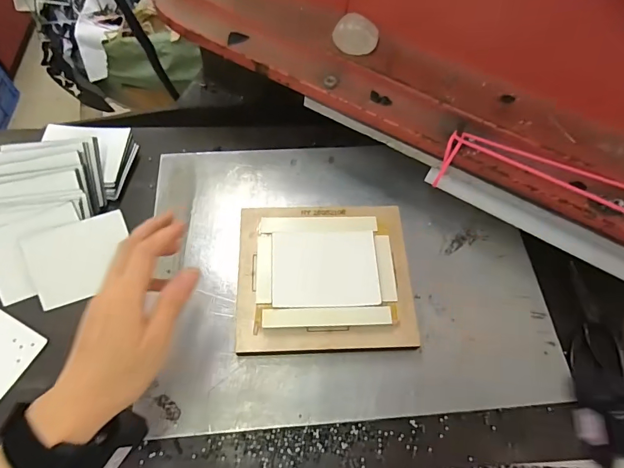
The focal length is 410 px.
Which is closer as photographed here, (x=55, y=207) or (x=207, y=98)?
(x=55, y=207)

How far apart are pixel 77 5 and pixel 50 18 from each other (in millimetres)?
93

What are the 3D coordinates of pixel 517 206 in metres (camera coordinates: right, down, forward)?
(0.208, -0.028, 0.414)

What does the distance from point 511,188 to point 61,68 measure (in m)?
1.162

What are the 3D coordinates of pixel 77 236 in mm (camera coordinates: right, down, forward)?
(-261, 3, 455)

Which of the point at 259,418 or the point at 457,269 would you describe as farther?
the point at 457,269

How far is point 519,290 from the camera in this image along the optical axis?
1.465ft

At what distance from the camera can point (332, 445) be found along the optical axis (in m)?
0.395

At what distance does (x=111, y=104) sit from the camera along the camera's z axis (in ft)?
3.860

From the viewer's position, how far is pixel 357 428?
404 mm

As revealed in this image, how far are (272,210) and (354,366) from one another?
188 mm

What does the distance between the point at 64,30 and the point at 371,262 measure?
3.426 ft

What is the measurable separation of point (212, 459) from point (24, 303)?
0.266 meters

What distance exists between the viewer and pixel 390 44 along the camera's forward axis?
0.446 m

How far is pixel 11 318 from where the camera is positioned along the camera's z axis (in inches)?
17.43

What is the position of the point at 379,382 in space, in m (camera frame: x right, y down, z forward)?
(0.065, 0.143, 0.396)

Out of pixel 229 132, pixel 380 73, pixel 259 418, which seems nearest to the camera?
pixel 259 418

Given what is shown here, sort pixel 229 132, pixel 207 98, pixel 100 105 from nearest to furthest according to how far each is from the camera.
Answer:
pixel 229 132
pixel 207 98
pixel 100 105

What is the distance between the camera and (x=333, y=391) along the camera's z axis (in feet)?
1.291

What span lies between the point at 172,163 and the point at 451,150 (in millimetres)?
328

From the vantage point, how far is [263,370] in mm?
396

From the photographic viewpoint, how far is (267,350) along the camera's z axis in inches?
15.56
